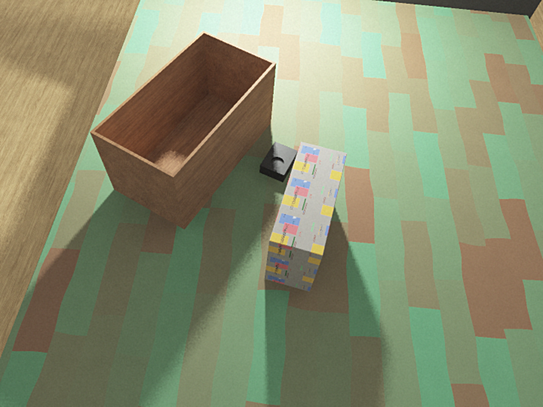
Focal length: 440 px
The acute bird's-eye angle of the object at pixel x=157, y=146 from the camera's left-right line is 60 deg.
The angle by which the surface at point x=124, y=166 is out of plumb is 0 deg.
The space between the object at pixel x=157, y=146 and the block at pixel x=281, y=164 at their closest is 4.5 cm.
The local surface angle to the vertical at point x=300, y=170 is 90 deg.
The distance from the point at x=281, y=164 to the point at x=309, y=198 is 21.8 cm.
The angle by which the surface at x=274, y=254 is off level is 90 deg.
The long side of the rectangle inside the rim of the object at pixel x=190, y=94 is 32.6 cm.
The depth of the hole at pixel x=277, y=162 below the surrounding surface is 0.5 cm.
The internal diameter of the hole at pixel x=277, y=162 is 2.8 cm.
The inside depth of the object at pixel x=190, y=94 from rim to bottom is 16.8 cm.
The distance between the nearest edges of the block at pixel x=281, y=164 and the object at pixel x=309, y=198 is 2.5 cm.
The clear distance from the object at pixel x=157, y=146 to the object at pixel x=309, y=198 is 13.2 cm.
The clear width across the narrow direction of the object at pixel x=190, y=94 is 16.6 cm.
